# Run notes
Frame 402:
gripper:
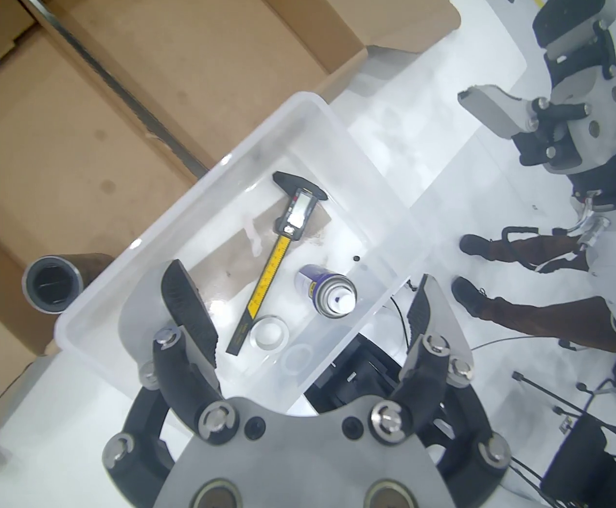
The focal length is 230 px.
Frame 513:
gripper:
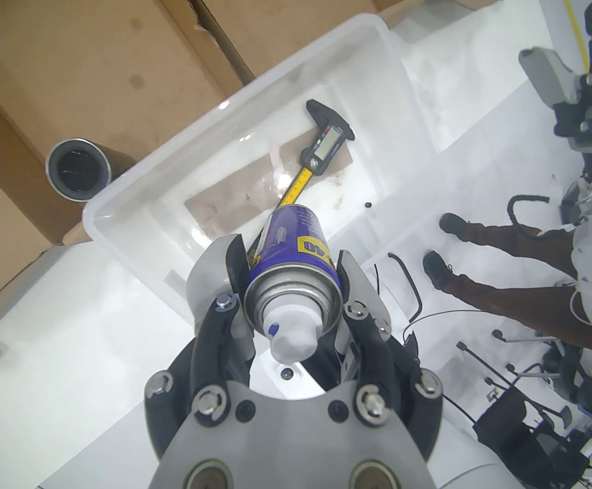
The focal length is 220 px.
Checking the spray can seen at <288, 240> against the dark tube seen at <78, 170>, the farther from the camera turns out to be the dark tube.
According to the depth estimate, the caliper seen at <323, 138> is 26.3 centimeters from the camera.
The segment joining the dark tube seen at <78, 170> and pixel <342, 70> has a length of 29.7 centimeters.
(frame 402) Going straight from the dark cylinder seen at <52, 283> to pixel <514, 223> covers 180.7 centimeters.
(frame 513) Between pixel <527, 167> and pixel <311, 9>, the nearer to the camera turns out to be pixel <311, 9>.
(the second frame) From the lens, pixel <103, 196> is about 16.1 centimeters away.
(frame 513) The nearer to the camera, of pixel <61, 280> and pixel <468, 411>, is pixel <61, 280>.
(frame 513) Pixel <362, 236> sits 30.2 centimeters from the camera.
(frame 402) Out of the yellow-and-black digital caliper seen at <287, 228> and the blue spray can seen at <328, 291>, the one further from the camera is the yellow-and-black digital caliper.
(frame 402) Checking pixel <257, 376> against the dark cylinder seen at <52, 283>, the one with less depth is the dark cylinder seen at <52, 283>.
